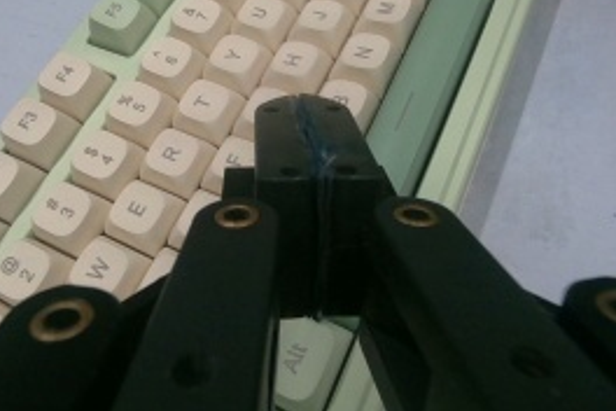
Question: The cream key seen at (208,103): which way does the long green space bar seen at (437,57) have to move to get there, right or left?
Answer: Left.

Question: From what you can see, is the cream key seen at (208,103) too wide to fit between fingers opened to 1.4 inches?
Answer: No.

